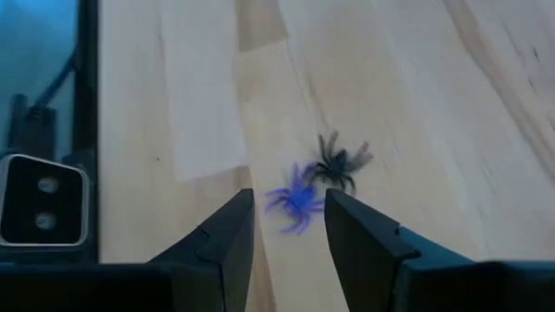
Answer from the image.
**Question:** How far forward, along the gripper's axis, is the black spider seen at (338, 166) from the tips of the jaws? I need it in inches.
**Answer:** ~1.6 inches

**Question:** Is the gripper pointing at the black spider seen at (338, 166) tightly enough, meaning within 0.46 inches? Write 1 for yes and 0 for no.
**Answer:** 0

**Question:** Is the small purple spider seen at (297, 200) within a radius of 0.8 inches around the gripper fingertips? Write 1 for yes and 0 for no.
**Answer:** 0

